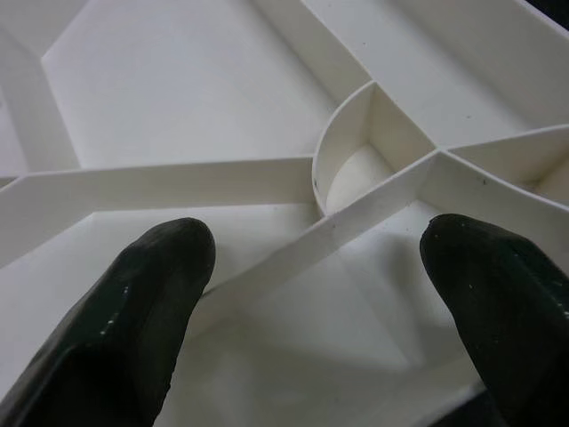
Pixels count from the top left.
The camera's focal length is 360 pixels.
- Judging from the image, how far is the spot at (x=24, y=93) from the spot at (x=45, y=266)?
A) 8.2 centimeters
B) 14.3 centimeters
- A) 8.2 centimeters
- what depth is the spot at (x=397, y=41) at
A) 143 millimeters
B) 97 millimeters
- A) 143 millimeters
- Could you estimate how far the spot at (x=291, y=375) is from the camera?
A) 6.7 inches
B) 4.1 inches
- B) 4.1 inches
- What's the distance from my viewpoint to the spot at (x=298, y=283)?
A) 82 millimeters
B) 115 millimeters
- B) 115 millimeters
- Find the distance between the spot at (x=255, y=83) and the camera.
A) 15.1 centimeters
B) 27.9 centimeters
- A) 15.1 centimeters
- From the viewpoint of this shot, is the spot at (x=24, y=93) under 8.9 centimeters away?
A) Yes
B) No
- B) No
